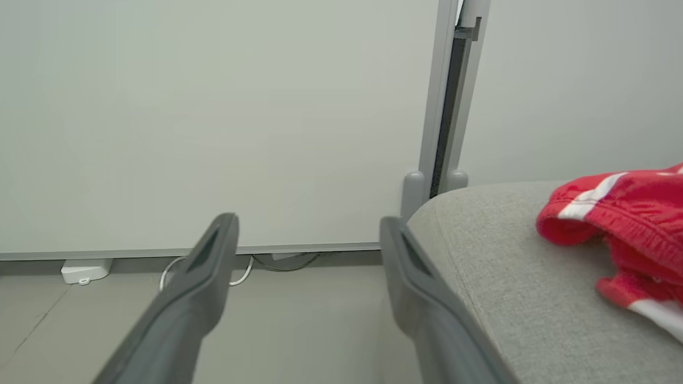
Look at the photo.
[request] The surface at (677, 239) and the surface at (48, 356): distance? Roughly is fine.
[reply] 851 mm
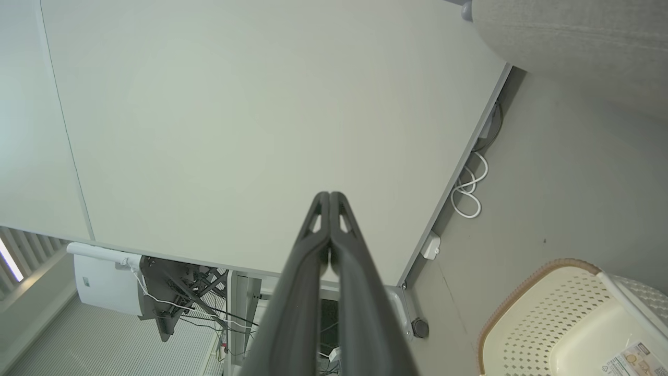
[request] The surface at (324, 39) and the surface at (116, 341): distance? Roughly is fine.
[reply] 2686 mm
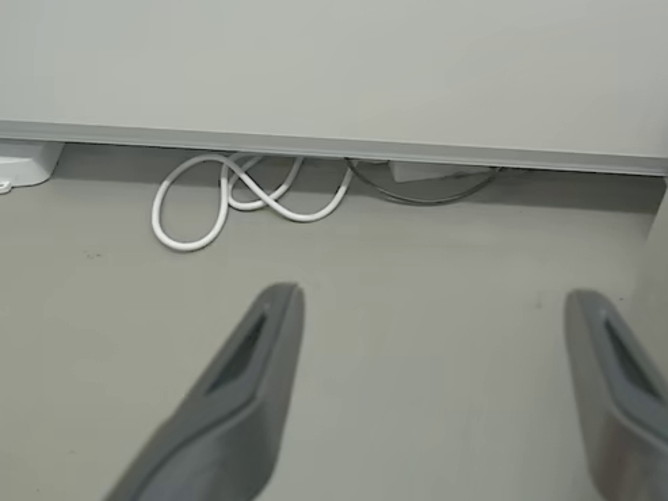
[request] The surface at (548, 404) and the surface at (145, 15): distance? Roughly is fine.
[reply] 480 mm
